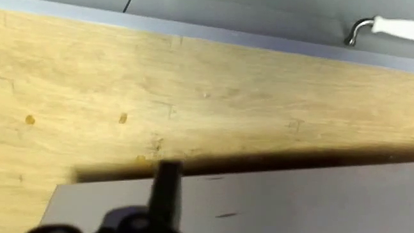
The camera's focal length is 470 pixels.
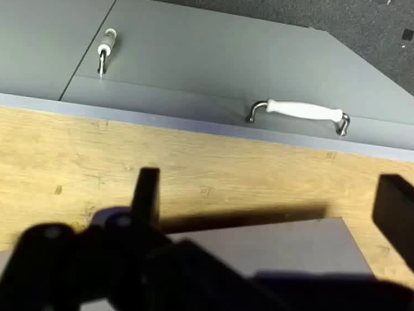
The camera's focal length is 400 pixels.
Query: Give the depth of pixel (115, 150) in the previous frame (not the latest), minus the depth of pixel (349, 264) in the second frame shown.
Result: 0.089 m
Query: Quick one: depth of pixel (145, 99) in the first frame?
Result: 0.473 m
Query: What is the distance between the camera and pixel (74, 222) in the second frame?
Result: 0.497 m
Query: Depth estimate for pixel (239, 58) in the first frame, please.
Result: 0.445 m
